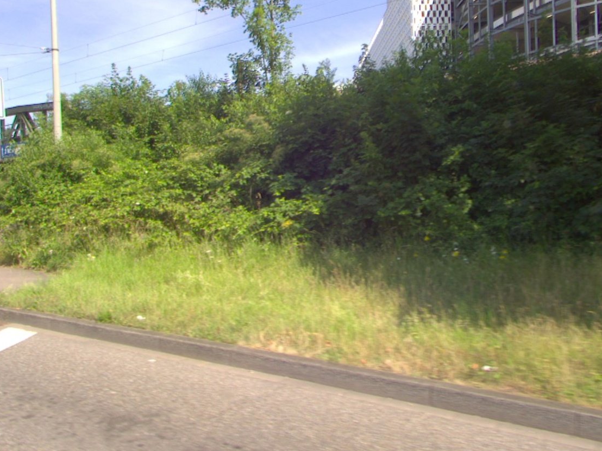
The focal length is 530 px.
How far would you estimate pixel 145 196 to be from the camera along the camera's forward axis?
1176 centimetres

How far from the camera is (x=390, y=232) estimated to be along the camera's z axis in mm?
9684

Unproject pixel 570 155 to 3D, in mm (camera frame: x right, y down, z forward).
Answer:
(4842, -1206, 9476)

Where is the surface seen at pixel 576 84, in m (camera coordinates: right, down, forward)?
(5.51, -2.72, 10.50)

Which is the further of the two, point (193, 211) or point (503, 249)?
point (193, 211)

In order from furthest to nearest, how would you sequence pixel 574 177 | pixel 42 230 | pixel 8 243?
1. pixel 42 230
2. pixel 8 243
3. pixel 574 177

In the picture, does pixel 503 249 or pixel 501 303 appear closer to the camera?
pixel 501 303

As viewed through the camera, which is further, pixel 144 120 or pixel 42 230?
pixel 144 120

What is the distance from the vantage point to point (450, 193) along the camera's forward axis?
1070 cm

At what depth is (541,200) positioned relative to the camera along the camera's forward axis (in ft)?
29.1

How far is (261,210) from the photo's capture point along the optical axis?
12356 mm

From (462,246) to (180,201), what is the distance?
6.34m

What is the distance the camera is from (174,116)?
1871 centimetres

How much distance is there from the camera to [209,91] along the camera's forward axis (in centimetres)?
2123

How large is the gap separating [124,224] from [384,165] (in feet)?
19.3

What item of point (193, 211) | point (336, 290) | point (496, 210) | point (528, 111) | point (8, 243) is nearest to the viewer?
point (336, 290)

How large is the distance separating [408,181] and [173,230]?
5192mm

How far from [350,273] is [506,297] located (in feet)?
7.92

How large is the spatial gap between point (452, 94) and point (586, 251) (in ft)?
16.1

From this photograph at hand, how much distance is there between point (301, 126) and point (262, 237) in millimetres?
3435

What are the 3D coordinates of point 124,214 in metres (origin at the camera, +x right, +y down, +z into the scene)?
(-3.94, -0.24, 11.92)

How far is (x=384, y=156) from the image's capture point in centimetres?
1097

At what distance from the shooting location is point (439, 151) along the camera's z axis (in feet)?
33.9
